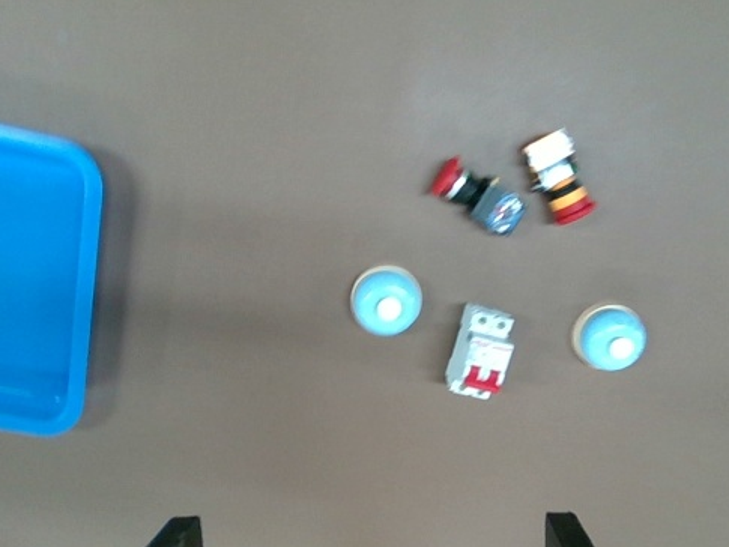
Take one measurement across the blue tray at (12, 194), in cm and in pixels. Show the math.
Physical span: about 26.3 cm
Edge pixels: (15, 129), (15, 430)
Span in pixels = 430 - 129 = 301 px
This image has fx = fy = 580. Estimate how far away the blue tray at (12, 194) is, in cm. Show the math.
Depth = focal length * physical span / span in pixels = 580 * 26.3 / 301 = 50.7 cm
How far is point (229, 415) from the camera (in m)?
0.562
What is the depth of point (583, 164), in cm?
52.2
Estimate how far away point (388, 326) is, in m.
0.509
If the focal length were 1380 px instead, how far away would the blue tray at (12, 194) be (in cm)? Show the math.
Depth = focal length * physical span / span in pixels = 1380 * 26.3 / 301 = 120.6 cm
